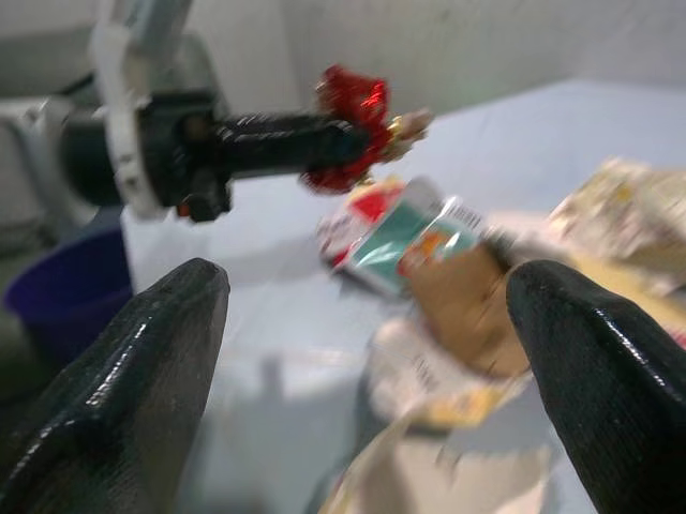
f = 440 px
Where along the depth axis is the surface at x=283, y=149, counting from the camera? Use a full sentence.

Relative to the camera, the surface at x=283, y=149 sits at a depth of 8.2 in.

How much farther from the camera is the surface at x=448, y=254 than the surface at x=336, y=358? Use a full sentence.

The surface at x=448, y=254 sits deeper in the scene than the surface at x=336, y=358, by 1.5 in.

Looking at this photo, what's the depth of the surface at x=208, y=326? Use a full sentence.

Along the camera's viewing axis, the surface at x=208, y=326 is 3.3 in out.

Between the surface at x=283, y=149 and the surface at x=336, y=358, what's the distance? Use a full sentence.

Going straight from the surface at x=283, y=149 to the surface at x=336, y=358 covers 4.7 in.

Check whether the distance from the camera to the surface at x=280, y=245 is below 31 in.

yes

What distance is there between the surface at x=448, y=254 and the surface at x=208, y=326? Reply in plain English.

Straight-line distance, the surface at x=448, y=254 to the surface at x=208, y=326: 8.9 in.

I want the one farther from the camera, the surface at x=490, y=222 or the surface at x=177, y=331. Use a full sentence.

Of the surface at x=490, y=222 and the surface at x=177, y=331, the camera is farther from the surface at x=490, y=222.

